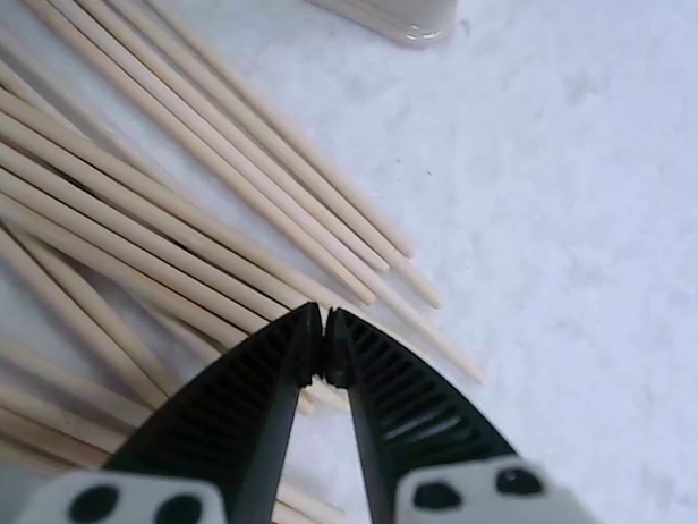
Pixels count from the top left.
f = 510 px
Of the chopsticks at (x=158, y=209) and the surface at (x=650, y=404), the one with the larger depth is the surface at (x=650, y=404).
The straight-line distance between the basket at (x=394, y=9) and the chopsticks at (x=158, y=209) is 10.6 cm.
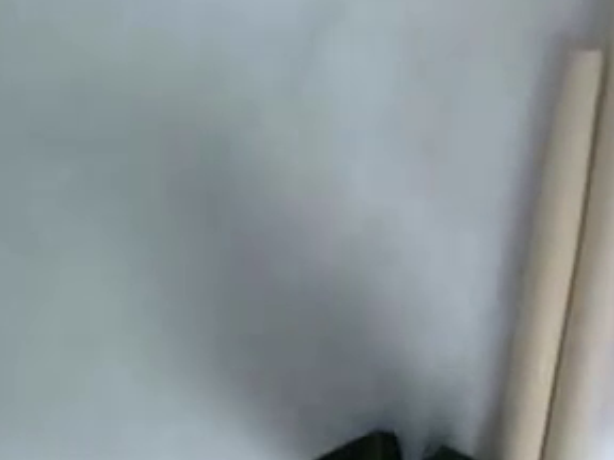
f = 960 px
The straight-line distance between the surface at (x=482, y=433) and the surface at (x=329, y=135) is 4.8 cm.
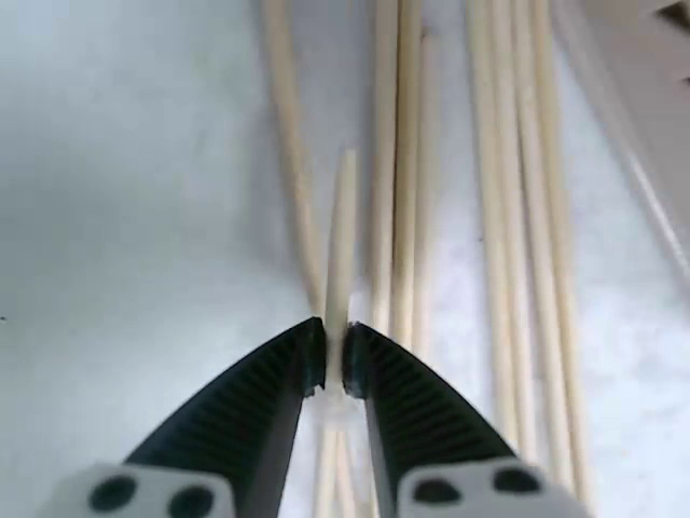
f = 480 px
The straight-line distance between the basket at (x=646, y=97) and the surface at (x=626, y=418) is 9.9 cm.
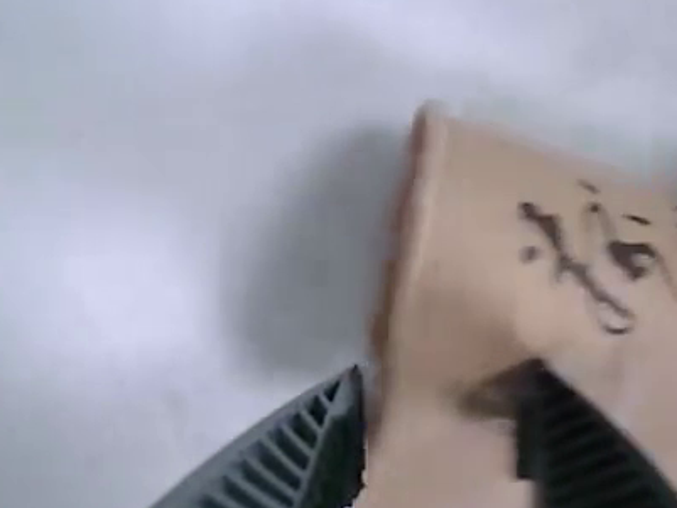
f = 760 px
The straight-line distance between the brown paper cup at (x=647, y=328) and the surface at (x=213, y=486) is 7.8 cm.
